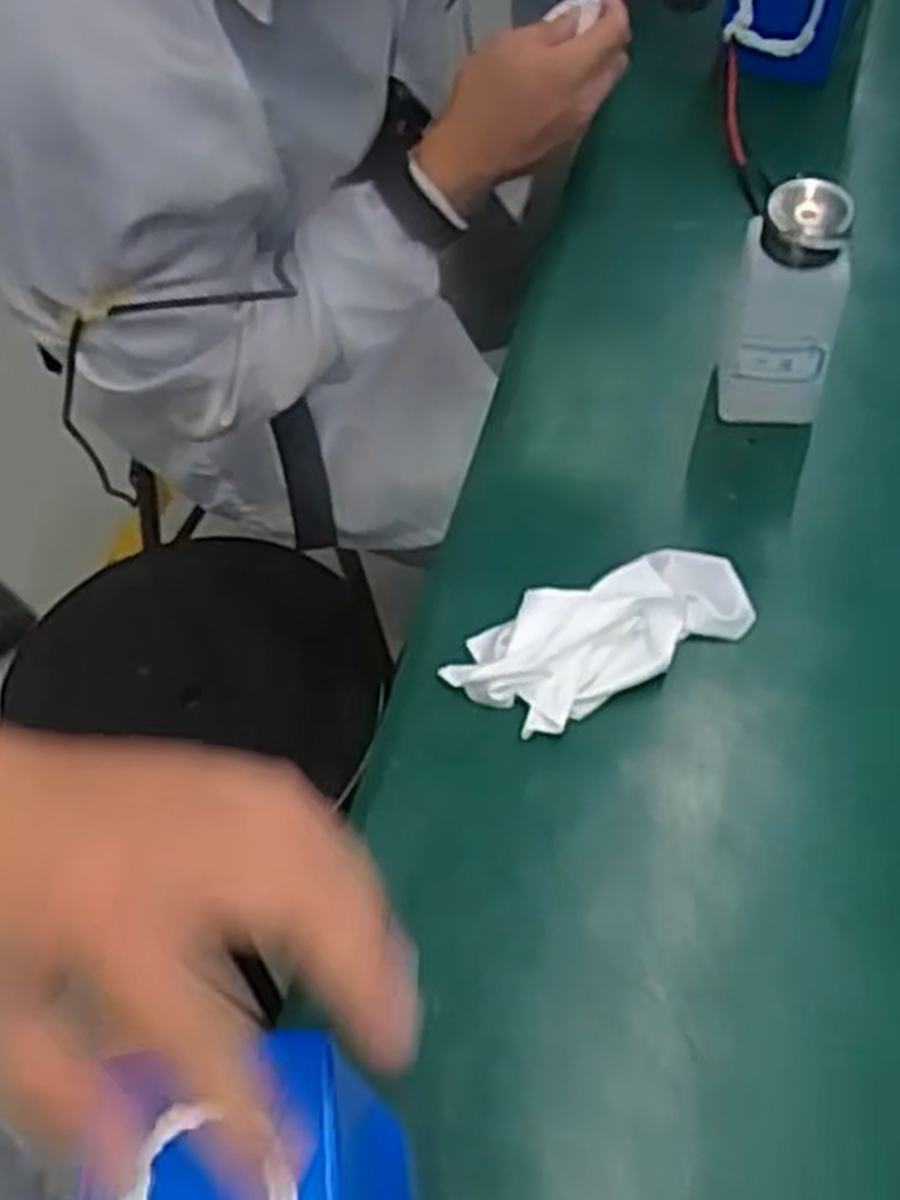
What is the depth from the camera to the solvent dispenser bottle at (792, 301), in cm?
57.1
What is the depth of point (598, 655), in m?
0.53
